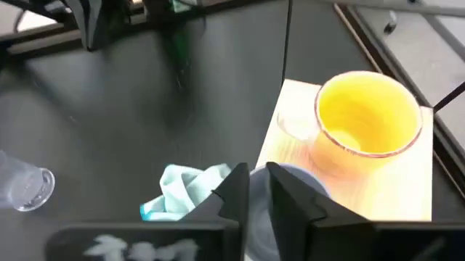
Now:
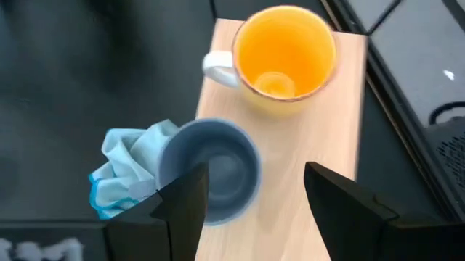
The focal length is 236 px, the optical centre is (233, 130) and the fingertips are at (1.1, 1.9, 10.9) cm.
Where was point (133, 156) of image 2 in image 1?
[188, 193]
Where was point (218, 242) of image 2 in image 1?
out of view
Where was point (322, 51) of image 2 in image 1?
[404, 116]
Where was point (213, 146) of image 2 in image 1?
[268, 199]
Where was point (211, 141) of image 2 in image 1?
[269, 192]
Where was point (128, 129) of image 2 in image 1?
[186, 167]
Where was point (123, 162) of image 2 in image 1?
[178, 197]
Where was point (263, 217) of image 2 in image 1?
out of view
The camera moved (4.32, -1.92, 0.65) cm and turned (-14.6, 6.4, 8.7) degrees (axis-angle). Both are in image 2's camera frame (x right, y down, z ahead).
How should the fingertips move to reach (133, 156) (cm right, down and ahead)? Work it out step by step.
In image 1: (188, 193)
Lens distortion: small
Without the rotation = (188, 193) rotated by (14.6, -6.4, -8.7) degrees = (168, 140)
Disparity in x = 168 - 133 = 35 px
Pixels from centre = 168 - 233 = -65 px
Depth = (focal length * move right - pixels from centre * move ahead) / disparity = (236 * 4.32 - (-65) * 0.65) / 35 = (1019.52 - (-42.25)) / 35 = 1061.77 / 35 = 30.3 cm
Right of the camera = (x - centre x) * depth / focal length = (133 - 233) * 30.3 / 236 = -12.8 cm
Down from the camera = (y - centre y) * depth / focal length = (156 - 130) * 30.3 / 236 = 3.3 cm
From the fingertips = (right, down, depth) - fingertips = (-12.8, 3.3, 30.3) - (1.1, 1.9, 10.9) = (-13.9, 1.4, 19.4) cm
Would closing now pinch that exact spot? no
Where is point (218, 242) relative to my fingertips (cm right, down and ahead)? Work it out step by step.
In image 1: out of view, so can't triangulate
Depth ≈ 26.4 cm
Right of the camera = (x - centre x) * depth / focal length = (218 - 233) * 26.4 / 236 = -1.7 cm
Down from the camera = (y - centre y) * depth / focal length = (242 - 130) * 26.4 / 236 = 12.5 cm
From the fingertips = (right, down, depth) - fingertips = (-1.7, 12.5, 26.4) - (1.1, 1.9, 10.9) = (-2.8, 10.6, 15.5) cm
Would closing now pinch that exact spot? no
